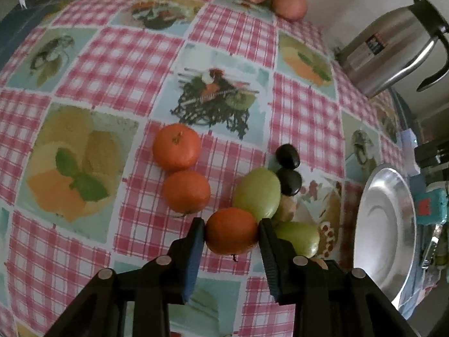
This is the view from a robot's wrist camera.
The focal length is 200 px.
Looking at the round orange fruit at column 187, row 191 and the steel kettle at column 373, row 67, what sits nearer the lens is the round orange fruit.
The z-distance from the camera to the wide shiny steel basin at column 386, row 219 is 10 inches.
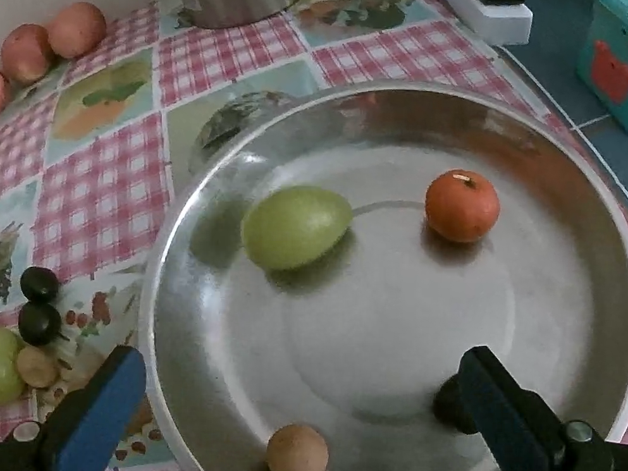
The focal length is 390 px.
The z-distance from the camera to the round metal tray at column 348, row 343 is 7 inches.
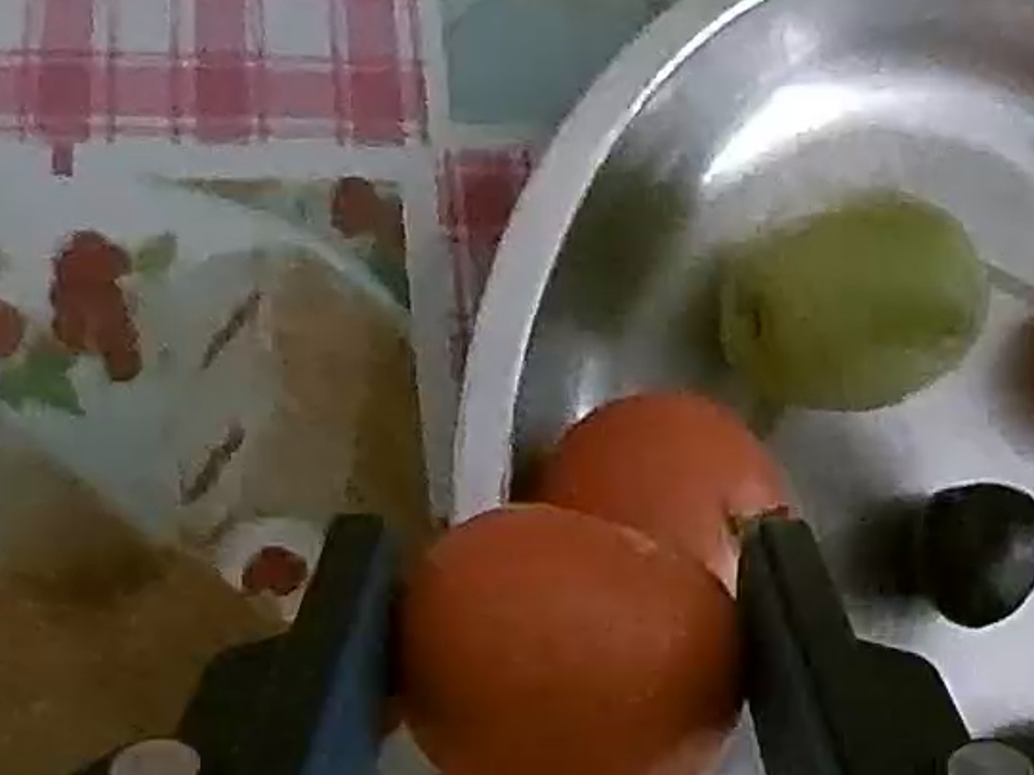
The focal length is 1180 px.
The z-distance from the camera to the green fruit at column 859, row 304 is 7 inches.
